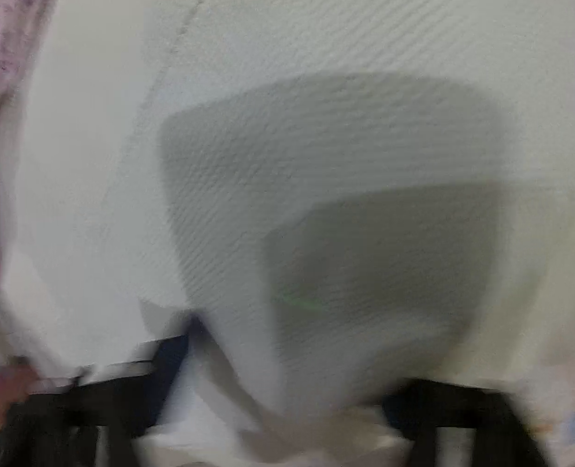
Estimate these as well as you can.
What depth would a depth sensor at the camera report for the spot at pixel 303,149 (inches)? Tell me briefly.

That's 3.8 inches.

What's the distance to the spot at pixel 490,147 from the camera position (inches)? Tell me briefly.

Roughly 2.8 inches from the viewpoint.

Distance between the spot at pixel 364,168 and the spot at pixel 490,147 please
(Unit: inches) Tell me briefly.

That's roughly 1.8 inches.

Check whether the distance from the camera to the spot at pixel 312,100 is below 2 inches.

Nope.

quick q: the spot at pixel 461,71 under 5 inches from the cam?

Yep.

